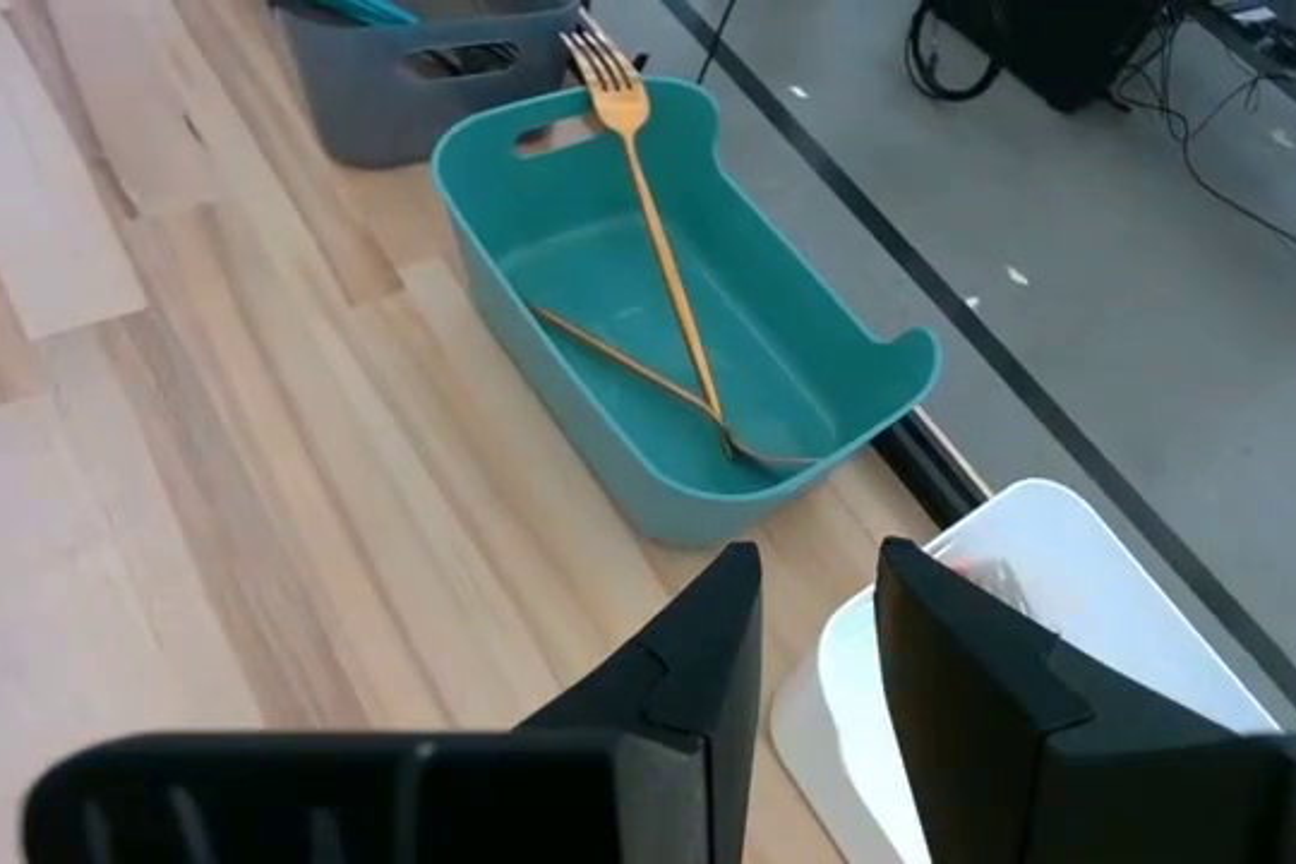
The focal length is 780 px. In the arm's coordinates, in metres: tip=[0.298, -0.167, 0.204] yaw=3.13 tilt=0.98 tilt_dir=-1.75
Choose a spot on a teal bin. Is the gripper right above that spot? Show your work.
Teal bin: pixel (591, 411)
Spot straight below the gripper: (637, 807)
Error right in the image ~ -0.036 m
Error up in the image ~ 0.118 m
Image right, in the arm's axes = (cos(yaw), sin(yaw)) = (cos(3.13), sin(3.13)) = (-1.000, 0.012)
Image up, in the arm's axes = (-sin(yaw), cos(yaw)) = (-0.012, -1.000)
Move = error right * image right + error up * image up = -0.036 * (-1.000, 0.012) + 0.118 * (-0.012, -1.000) = (0.035, -0.118) m
New position = tip + move = (0.298, -0.167) + (0.035, -0.118) = (0.333, -0.285) m
Distance to move = sqrt(0.035**2 + (-0.118)**2) = 0.123 m
Lined up (within 0.02 m)? 0.123 >= 0.02, so no
